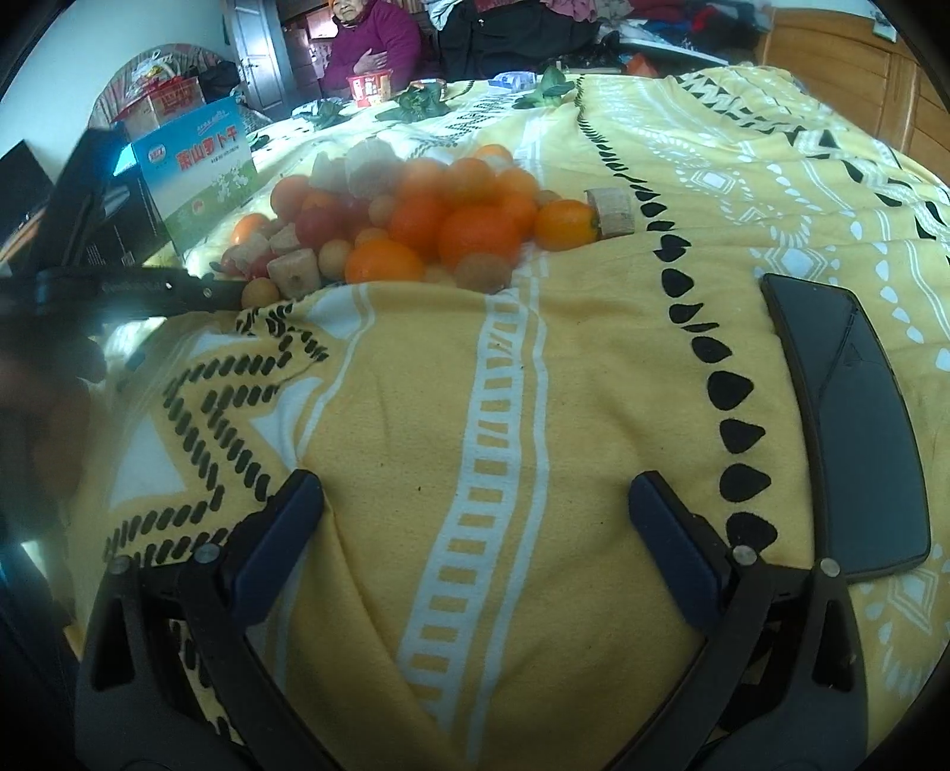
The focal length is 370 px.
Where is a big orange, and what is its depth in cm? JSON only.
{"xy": [473, 228], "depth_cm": 16.8}
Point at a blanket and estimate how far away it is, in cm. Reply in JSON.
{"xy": [476, 606], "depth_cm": 8.0}
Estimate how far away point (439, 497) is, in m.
0.101
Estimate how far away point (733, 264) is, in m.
0.149
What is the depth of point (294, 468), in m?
0.106
